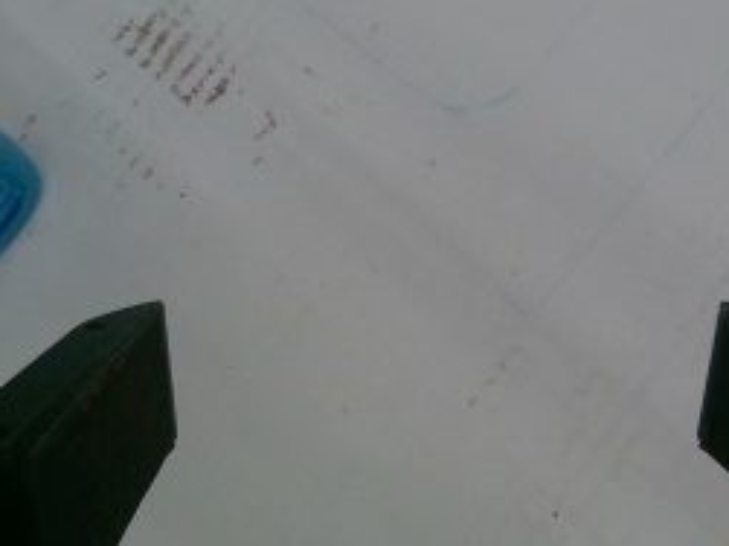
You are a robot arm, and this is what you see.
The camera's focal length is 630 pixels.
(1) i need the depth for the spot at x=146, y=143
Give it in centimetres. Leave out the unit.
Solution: 32.6
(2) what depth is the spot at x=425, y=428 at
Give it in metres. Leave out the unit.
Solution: 0.278
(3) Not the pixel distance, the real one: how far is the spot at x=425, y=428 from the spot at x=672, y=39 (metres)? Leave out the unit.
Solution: 0.213
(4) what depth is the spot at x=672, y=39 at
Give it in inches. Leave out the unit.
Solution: 11.6
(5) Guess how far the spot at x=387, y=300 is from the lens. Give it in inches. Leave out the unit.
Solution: 11.5
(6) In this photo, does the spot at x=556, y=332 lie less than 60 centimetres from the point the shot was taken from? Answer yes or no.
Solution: yes
